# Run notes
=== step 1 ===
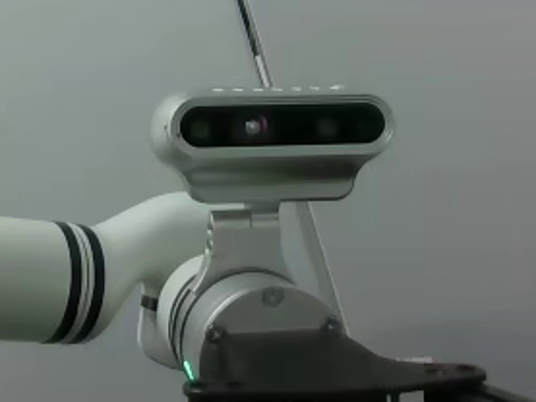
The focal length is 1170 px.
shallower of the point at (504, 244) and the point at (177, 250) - The point at (177, 250)
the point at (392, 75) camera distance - 69 centimetres
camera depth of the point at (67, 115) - 68 centimetres
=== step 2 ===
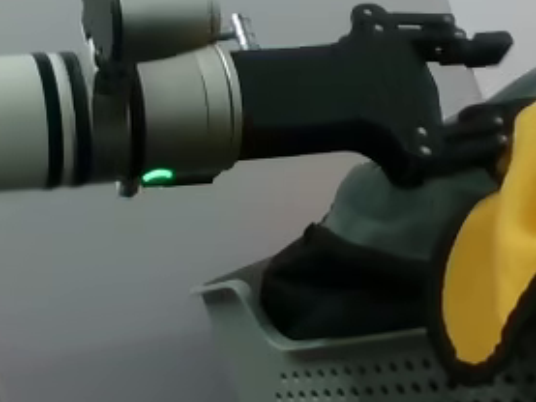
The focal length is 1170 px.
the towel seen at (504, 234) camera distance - 44 centimetres
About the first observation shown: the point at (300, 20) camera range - 69 centimetres
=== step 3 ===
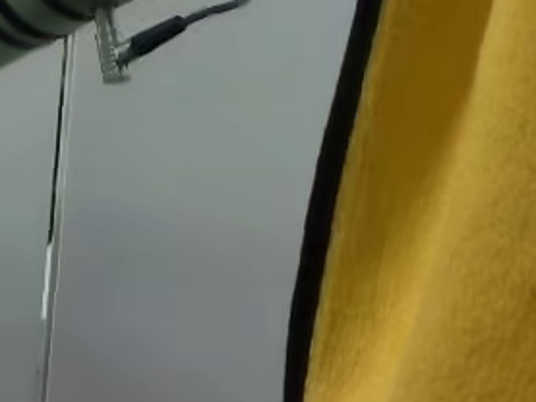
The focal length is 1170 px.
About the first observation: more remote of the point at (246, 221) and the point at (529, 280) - The point at (529, 280)
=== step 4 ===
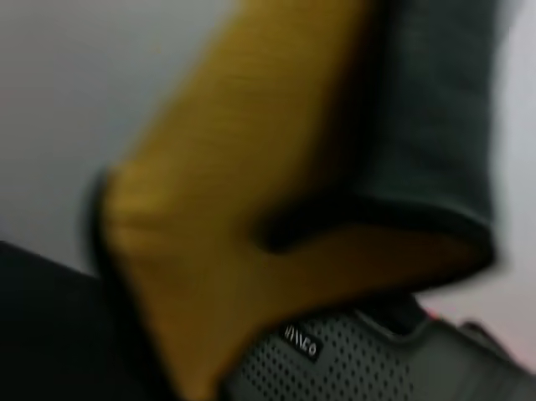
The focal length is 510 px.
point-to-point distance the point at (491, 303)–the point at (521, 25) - 43 centimetres
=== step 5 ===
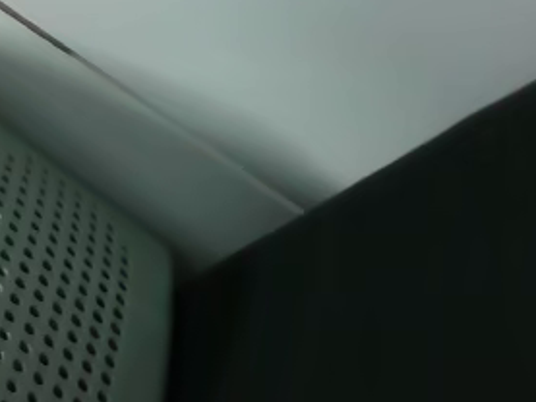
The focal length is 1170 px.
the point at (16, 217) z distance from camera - 53 centimetres
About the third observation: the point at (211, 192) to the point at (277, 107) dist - 8 centimetres
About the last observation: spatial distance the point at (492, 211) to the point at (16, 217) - 22 centimetres
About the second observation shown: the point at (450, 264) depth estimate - 46 centimetres
